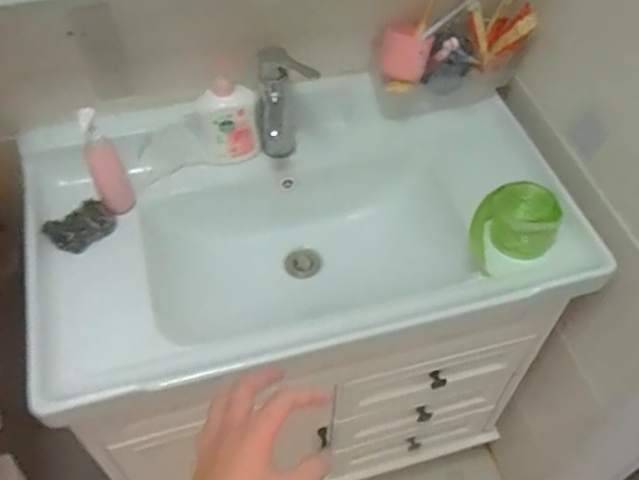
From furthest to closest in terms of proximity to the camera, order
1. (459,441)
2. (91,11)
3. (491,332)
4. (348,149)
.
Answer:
(459,441), (348,149), (491,332), (91,11)

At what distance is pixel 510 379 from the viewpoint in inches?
45.23

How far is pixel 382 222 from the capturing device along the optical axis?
1.088m

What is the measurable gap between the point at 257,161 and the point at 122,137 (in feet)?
0.711

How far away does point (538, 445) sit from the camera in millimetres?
1308

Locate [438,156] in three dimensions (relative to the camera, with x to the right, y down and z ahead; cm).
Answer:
(20.6, -14.5, 107.7)

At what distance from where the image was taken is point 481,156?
3.488ft

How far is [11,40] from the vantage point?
33.05 inches

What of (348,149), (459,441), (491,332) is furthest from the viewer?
(459,441)

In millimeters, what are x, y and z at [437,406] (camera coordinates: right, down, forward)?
(217, 305, 1139)

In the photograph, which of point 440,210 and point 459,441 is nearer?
point 440,210

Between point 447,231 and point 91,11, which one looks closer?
point 91,11

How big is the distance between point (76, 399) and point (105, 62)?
491 mm

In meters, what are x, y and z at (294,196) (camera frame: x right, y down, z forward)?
(-0.043, -0.074, 1.065)

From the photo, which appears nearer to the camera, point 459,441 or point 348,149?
point 348,149

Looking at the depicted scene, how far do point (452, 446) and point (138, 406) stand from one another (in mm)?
769

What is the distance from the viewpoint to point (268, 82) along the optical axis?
3.099ft

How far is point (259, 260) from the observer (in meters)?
1.066

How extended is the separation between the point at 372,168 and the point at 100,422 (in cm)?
59.0

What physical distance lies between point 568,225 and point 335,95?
42.8 cm

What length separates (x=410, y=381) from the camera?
1035 millimetres

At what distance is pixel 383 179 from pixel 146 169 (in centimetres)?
39.9

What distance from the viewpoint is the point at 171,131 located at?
0.997 metres
